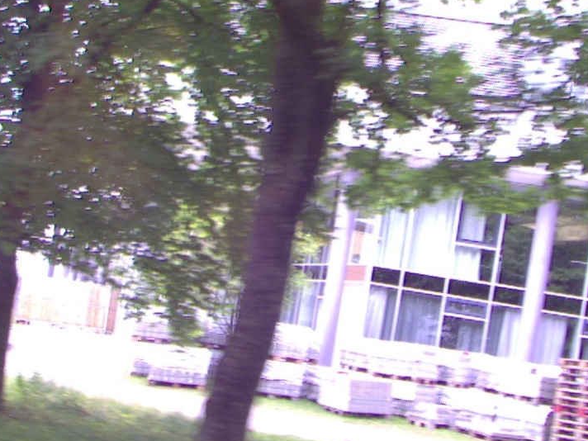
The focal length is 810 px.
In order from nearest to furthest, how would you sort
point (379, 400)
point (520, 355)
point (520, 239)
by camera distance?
point (379, 400) < point (520, 355) < point (520, 239)

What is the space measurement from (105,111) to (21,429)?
3.02 m

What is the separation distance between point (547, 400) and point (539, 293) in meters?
6.01

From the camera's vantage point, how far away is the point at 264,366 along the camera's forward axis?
5.36 metres

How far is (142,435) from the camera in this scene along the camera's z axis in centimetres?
897

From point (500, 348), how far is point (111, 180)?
17.9 m

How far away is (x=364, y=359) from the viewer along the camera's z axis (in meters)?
18.8

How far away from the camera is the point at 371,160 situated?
32.0 ft

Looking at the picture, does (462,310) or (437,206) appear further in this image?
(462,310)

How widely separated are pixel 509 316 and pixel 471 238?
237 centimetres

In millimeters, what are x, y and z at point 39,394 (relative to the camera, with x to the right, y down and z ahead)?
(-3056, 2006, 9727)

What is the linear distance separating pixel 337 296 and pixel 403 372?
5.09 meters

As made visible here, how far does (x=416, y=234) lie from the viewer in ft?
75.7

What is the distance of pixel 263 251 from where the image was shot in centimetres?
550

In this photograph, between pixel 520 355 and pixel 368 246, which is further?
pixel 368 246

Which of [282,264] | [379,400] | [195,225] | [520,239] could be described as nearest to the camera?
[282,264]

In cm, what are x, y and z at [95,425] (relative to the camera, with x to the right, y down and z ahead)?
(-225, 224, 911)

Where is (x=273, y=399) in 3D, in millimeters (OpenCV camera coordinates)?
(-438, 3700, 17302)

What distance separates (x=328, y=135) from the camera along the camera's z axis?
5.36 m

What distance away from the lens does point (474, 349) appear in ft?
73.2

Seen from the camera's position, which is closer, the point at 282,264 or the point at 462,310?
the point at 282,264

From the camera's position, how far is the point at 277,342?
18.0 feet

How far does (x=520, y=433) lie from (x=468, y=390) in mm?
2536
